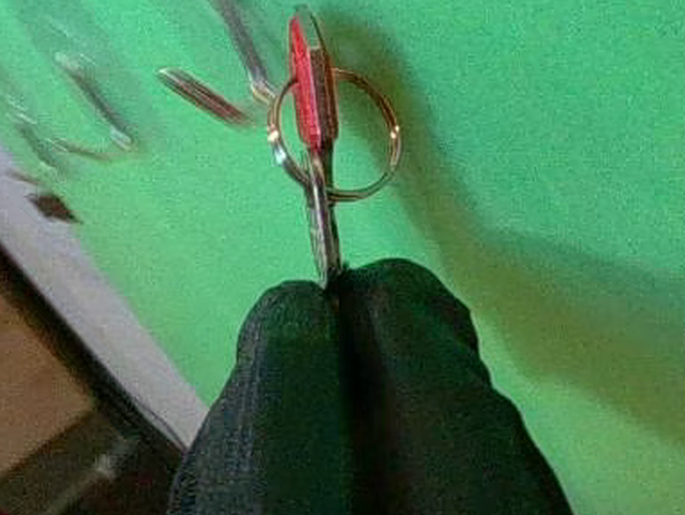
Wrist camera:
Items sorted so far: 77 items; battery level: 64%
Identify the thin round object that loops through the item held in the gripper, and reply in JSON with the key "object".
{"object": "key ring"}
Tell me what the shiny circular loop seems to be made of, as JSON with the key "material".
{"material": "metal"}
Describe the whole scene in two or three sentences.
Two dark gripper fingers pinch a slim metal item with a red part, which looks like a key on a ring, above a bright green surface. Several blurry, thin metallic-looking objects lie toward the upper left, and a soft shadow falls on the right. A pale edge and a darker brown area are visible at the lower left.
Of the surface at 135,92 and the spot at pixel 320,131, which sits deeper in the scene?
surface at 135,92
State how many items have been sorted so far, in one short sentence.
77 items have been sorted so far.
